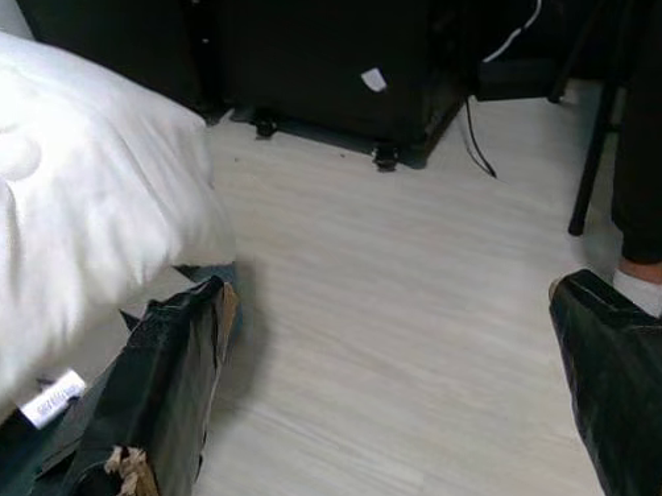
Estimate the distance that separates the spot at pixel (505,234) and the small label seen at (50,396). Measure in centimetres. 74.1 centimeters
I'm wondering how far the spot at pixel (78,424) is from the spot at pixel (401,451). Measure in centimetres. 63.7 centimeters
camera to the spot at pixel (401,451) distance pls
Measure in centimetres. 65.1 centimeters
The spot at pixel (534,174) — depth, in centimetres? 101.1 centimeters
Checking: how far is the small label seen at (50,396) from my camera right now, in centimetres? 35.2 centimeters
